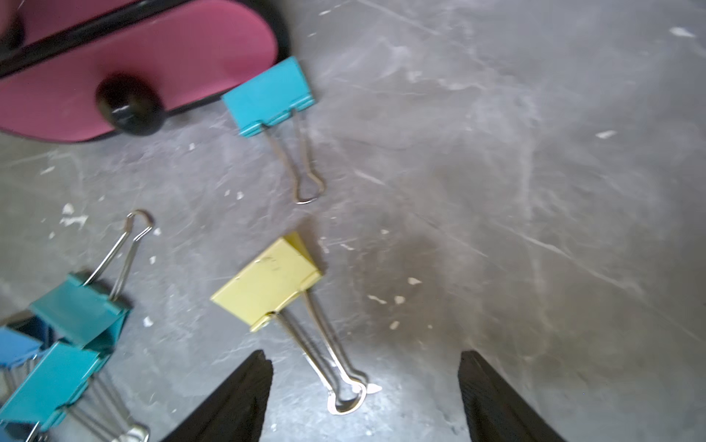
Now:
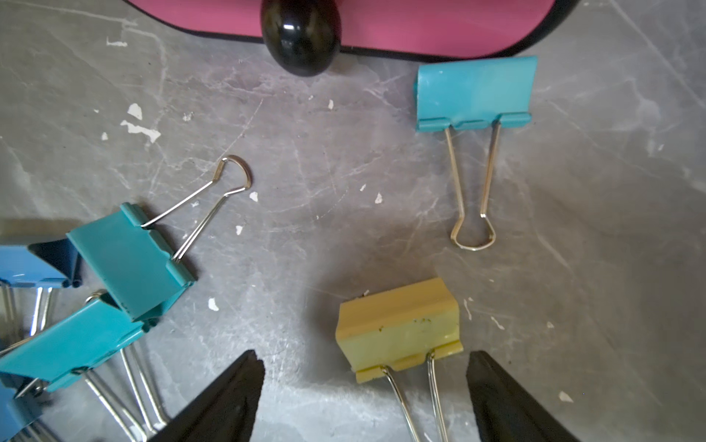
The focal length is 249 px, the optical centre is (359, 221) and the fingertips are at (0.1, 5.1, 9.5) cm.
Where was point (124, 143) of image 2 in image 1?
[65, 233]
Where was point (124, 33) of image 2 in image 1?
[50, 161]
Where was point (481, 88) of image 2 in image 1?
[268, 92]
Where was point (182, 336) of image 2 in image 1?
[132, 355]
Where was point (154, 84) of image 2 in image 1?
[76, 186]
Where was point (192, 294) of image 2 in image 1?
[132, 320]
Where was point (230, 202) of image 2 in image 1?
[142, 243]
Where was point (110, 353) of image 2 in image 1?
[82, 386]
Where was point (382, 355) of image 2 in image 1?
[264, 305]
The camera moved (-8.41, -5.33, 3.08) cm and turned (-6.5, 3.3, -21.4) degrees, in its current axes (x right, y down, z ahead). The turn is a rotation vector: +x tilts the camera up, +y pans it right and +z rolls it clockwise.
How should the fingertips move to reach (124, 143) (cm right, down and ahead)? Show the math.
Same point in image 1: (65, 233)
Lens distortion: small
Without the rotation = (65, 233) rotated by (6.5, -3.3, 21.4) degrees = (43, 83)
Parallax in x = 43 - 124 = -81 px
Pixels from centre = 43 - 359 = -316 px
Depth = (focal length * move right - pixels from centre * move ahead) / parallax = (249 * (-8.41) - (-316) * 3.08) / (-81) = (-2094.09 - (-973.28)) / (-81) = -1120.81 / (-81) = 13.8 cm
Right of the camera ~ -13.1 cm
Down from the camera ~ -4.1 cm
From the fingertips = (right, down, depth) - fingertips = (-13.1, -4.1, 13.8) - (0.1, 5.1, 9.5) = (-13.2, -9.2, 4.3) cm
Is that point where the fingertips would close? no
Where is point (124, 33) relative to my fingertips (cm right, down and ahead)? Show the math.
Same point in image 1: (50, 161)
Lens distortion: small
Without the rotation = (50, 161) rotated by (6.5, -3.3, 21.4) degrees = (45, -5)
Parallax in x = 45 - 124 = -79 px
Pixels from centre = 45 - 359 = -314 px
Depth = (focal length * move right - pixels from centre * move ahead) / parallax = (249 * (-8.41) - (-314) * 3.08) / (-79) = (-2094.09 - (-967.12)) / (-79) = -1126.97 / (-79) = 14.3 cm
Right of the camera ~ -13.7 cm
Down from the camera ~ -10.1 cm
From the fingertips = (right, down, depth) - fingertips = (-13.7, -10.1, 14.3) - (0.1, 5.1, 9.5) = (-13.8, -15.2, 4.8) cm
Is that point where the fingertips would close? no
